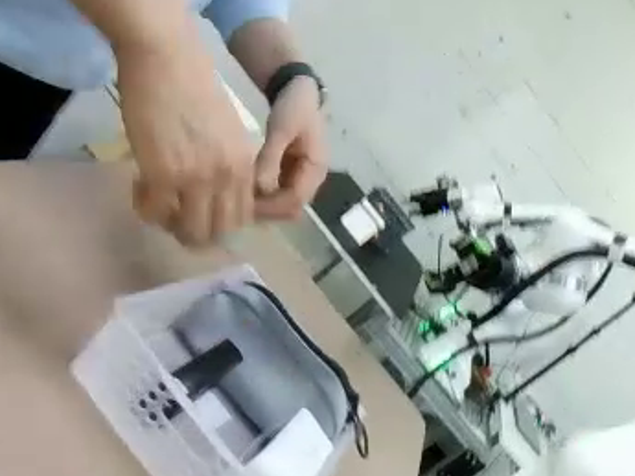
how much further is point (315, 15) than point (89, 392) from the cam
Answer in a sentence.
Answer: The distance from the camera to point (315, 15) minus the distance to point (89, 392) comes out to 2.74 meters.
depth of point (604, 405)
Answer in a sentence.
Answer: The distance from the camera to point (604, 405) comes out to 3.19 meters.
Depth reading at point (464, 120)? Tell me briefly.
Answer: The depth of point (464, 120) is 3.15 meters.
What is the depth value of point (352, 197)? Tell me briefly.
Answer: The camera sees point (352, 197) at a depth of 2.26 meters.
